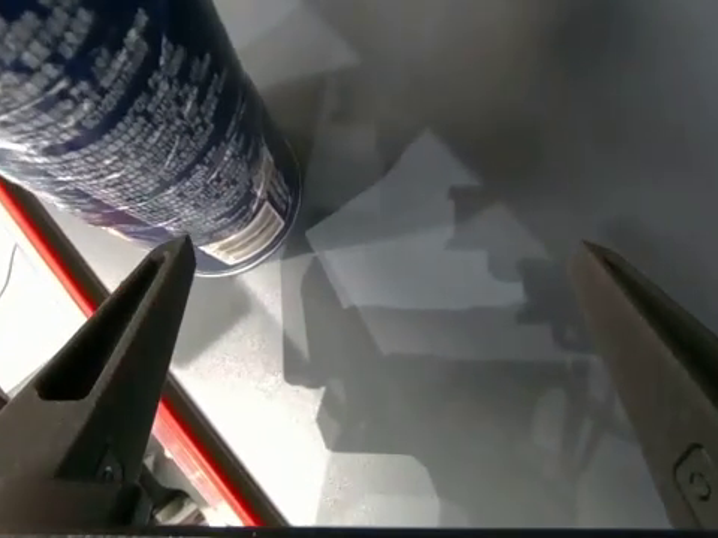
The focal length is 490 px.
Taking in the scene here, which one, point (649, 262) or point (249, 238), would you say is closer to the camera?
point (249, 238)

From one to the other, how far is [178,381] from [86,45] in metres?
0.15

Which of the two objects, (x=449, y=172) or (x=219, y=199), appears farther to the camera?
(x=449, y=172)

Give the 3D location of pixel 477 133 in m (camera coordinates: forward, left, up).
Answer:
(0.213, -0.052, 0.059)

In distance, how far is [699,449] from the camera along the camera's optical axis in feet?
0.26

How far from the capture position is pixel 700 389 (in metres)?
0.08

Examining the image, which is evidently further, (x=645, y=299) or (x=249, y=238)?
(x=249, y=238)

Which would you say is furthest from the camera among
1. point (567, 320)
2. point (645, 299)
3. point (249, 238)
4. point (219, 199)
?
point (567, 320)

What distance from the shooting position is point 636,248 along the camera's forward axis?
203mm

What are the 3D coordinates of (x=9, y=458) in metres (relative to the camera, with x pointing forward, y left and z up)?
(0.065, 0.047, -0.026)

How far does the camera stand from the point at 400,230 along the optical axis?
207 mm

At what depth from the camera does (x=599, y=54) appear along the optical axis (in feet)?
0.71

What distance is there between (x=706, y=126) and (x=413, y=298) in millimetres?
146

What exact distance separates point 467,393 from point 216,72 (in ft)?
0.49

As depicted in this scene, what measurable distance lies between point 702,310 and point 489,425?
0.323 feet

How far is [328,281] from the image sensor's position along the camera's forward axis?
0.20m

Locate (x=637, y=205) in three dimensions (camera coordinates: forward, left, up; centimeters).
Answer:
(20.6, -11.7, 2.7)

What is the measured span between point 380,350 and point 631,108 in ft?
0.49

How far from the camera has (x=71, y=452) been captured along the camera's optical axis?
0.07m

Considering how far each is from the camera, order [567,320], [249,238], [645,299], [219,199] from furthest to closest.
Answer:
[567,320]
[249,238]
[219,199]
[645,299]

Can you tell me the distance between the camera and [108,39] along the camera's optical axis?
0.07 m

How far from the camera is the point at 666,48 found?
0.703 ft

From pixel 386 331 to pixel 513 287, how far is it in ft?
0.18
